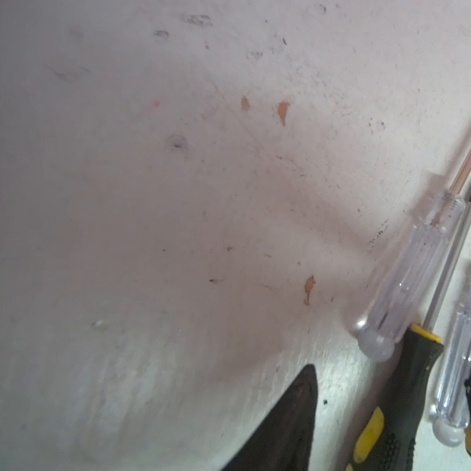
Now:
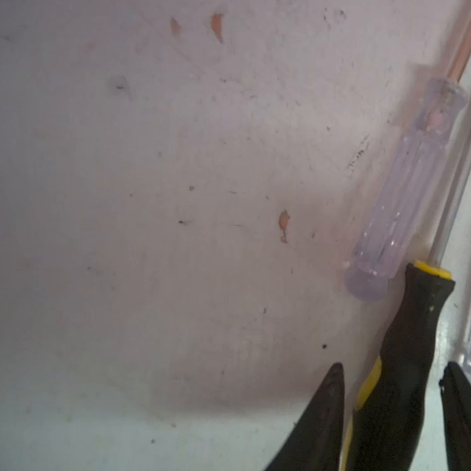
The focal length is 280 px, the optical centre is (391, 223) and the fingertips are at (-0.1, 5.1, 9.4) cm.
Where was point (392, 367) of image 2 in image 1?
[393, 420]
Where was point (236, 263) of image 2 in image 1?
[259, 322]
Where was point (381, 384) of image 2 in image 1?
[383, 437]
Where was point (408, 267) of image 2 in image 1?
[407, 331]
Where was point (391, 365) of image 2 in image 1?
[392, 419]
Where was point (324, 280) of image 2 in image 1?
[335, 340]
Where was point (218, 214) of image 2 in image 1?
[250, 275]
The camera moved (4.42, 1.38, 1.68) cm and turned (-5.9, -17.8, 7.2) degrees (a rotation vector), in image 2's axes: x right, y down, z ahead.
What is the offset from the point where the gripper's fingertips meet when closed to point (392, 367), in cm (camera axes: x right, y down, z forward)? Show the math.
In image 1: (393, 420)
Lens distortion: small
Corrected for the turn = (393, 420) rotated by (5.9, 17.8, -7.2) degrees = (503, 383)
Disparity in x = 503 - 392 = 111 px
Pixels from centre = 503 - 391 = 112 px
Depth = (focal length * move right - pixels from centre * move ahead) / disparity = (280 * 4.42 - 112 * 1.68) / 111 = (1237.6 - 188.16) / 111 = 1049.44 / 111 = 9.5 cm
Right of the camera: about 0.0 cm
Down from the camera: about 4.6 cm
Offset = (right, down, depth) - fingertips = (0.0, 4.6, 9.5) - (-0.1, 5.1, 9.4) = (0.1, -0.5, 0.1) cm
Would the fingertips close on that exact spot? yes
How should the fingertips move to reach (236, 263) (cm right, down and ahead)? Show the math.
In image 1: (259, 322)
Lens distortion: small
Corrected for the turn = (259, 322) rotated by (5.9, 17.8, -7.2) degrees = (367, 293)
Disparity in x = 367 - 236 = 131 px
Pixels from centre = 367 - 391 = -24 px
Depth = (focal length * move right - pixels from centre * move ahead) / disparity = (280 * 4.42 - (-24) * 1.68) / 131 = (1237.6 - (-40.32)) / 131 = 1277.92 / 131 = 9.8 cm
Right of the camera = (x - centre x) * depth / focal length = (236 - 391) * 9.8 / 280 = -5.4 cm
Down from the camera = (y - centre y) * depth / focal length = (263 - 223) * 9.8 / 280 = 1.4 cm
Offset = (right, down, depth) - fingertips = (-5.4, 1.4, 9.8) - (-0.1, 5.1, 9.4) = (-5.3, -3.7, 0.4) cm
Would the fingertips close on that exact spot? no
